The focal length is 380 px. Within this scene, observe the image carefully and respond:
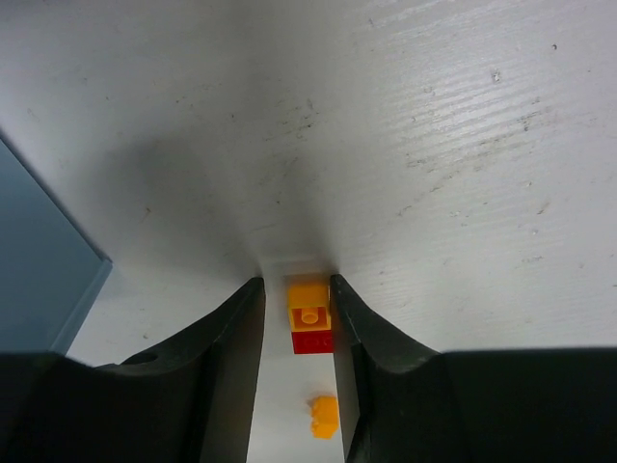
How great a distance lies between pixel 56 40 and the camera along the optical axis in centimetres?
9.4

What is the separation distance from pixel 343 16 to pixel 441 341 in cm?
14.4

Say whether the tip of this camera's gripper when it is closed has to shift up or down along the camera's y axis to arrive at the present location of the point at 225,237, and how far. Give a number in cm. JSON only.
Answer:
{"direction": "up", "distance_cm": 1.8}

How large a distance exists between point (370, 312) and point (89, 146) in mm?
95

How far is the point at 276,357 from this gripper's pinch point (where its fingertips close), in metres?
0.053

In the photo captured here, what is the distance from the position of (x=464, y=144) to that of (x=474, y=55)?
25 mm

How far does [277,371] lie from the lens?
0.191 m

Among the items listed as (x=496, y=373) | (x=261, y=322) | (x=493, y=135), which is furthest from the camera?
(x=261, y=322)

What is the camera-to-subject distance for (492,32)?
0.094 metres

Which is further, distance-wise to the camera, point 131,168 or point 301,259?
point 301,259

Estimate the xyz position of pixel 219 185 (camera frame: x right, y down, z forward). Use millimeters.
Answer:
(-29, -15, 121)

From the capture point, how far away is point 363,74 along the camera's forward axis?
100mm

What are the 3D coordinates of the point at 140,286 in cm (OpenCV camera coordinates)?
(-6.8, 2.1, 15.1)

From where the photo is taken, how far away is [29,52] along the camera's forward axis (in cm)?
9.6

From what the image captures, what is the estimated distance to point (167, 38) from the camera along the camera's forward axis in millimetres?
94

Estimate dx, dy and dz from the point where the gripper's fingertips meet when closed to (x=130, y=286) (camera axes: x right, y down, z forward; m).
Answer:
(-0.066, 0.002, 0.002)

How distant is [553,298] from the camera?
15.8 cm

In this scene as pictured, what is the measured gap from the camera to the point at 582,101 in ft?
0.346

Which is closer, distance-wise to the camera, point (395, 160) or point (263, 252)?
point (395, 160)

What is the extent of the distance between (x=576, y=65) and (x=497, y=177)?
0.036m

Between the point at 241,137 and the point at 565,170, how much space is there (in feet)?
0.333

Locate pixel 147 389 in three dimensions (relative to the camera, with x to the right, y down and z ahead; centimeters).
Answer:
(-2.0, 1.9, 4.5)

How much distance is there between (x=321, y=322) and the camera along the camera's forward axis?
6.00 inches

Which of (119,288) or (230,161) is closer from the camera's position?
(230,161)

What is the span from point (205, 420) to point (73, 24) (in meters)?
0.096

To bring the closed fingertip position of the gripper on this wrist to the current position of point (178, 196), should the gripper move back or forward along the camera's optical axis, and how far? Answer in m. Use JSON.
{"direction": "back", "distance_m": 0.025}

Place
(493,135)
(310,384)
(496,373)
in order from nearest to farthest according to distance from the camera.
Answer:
(496,373), (493,135), (310,384)
